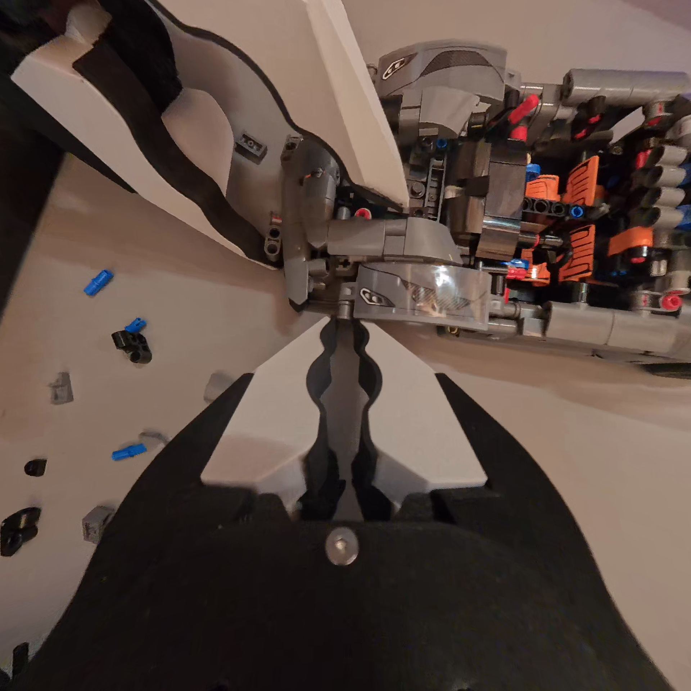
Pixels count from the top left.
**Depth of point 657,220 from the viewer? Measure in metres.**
That's 0.108 m.

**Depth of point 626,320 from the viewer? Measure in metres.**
That's 0.115 m.

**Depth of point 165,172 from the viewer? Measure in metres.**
That's 0.108 m.

